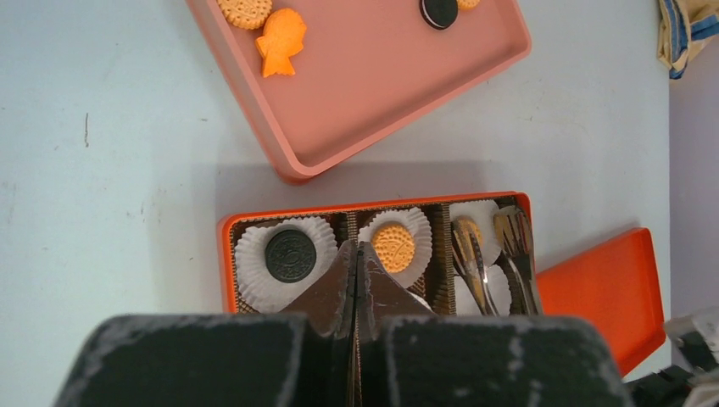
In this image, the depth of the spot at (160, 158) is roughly 11.6 inches.
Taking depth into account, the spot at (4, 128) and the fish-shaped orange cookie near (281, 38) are 8.2 inches apart.
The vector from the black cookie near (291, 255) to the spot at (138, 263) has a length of 4.7 inches.
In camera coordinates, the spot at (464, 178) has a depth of 17.2 inches.
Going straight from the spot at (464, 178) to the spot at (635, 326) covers 16.9 inches.
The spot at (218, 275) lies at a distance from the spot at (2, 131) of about 7.0 inches.
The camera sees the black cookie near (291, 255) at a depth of 12.7 inches.
